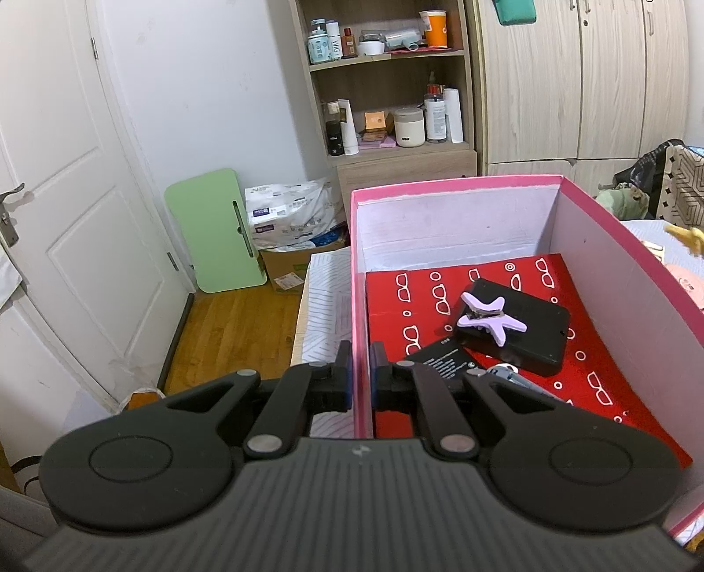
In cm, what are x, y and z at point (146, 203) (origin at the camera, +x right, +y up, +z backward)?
(-97.2, 31.6, -125.7)

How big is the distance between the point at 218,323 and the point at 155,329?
0.991 ft

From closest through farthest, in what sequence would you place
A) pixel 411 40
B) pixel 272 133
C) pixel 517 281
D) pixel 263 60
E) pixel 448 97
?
pixel 517 281, pixel 411 40, pixel 448 97, pixel 263 60, pixel 272 133

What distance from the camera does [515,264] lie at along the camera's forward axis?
0.296 metres

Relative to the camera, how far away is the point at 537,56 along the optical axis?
2.419 ft

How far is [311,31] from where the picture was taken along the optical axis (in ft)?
2.643

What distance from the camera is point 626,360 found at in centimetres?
18.8

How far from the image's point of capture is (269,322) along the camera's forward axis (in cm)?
136.2

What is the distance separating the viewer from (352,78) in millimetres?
1065

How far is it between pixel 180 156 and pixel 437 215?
4.463ft

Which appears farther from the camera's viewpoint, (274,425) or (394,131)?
(394,131)

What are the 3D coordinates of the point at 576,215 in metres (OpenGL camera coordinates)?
(0.203, 0.053, -0.254)

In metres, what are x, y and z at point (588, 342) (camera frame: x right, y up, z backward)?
(0.195, -0.059, -0.223)

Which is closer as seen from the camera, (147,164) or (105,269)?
(105,269)

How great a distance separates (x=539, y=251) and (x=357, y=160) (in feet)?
2.587

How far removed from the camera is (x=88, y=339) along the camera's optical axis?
2.617 feet

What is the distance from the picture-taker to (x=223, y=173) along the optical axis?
129.2 cm

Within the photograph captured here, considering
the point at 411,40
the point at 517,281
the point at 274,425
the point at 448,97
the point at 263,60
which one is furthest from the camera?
the point at 263,60

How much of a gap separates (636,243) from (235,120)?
136.1 cm

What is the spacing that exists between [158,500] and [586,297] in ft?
1.061

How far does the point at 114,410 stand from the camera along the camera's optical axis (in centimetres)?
83.5

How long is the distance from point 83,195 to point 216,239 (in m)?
0.686

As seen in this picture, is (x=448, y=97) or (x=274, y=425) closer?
(x=274, y=425)
